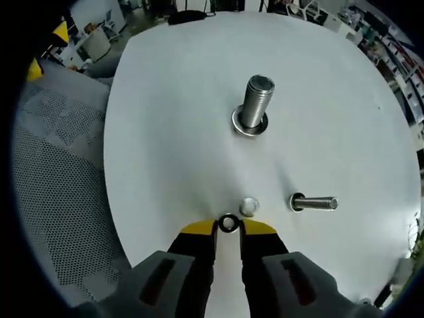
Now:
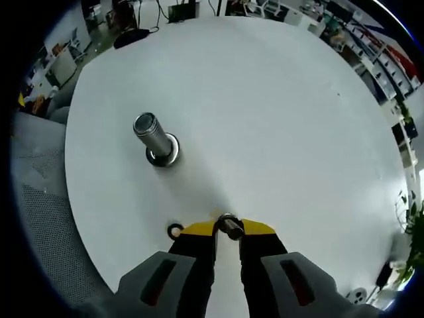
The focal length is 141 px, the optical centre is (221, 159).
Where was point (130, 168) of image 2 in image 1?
[202, 134]
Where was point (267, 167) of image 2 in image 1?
[330, 158]
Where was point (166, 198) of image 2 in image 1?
[243, 170]
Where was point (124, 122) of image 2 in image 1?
[195, 89]
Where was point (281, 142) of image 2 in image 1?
[339, 138]
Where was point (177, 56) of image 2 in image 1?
[245, 42]
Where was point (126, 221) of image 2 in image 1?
[186, 191]
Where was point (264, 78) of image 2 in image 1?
[324, 80]
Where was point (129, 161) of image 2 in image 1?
[201, 126]
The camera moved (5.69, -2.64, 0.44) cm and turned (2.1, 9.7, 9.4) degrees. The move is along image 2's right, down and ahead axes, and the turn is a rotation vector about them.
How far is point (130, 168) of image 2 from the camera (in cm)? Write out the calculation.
Match in image 1: (202, 134)
Lens distortion: too large to triangulate
Depth by eye ≈ 13.7 cm
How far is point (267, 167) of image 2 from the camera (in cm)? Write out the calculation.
Match in image 1: (330, 158)
Lens distortion: too large to triangulate
Depth by eye ≈ 15.6 cm
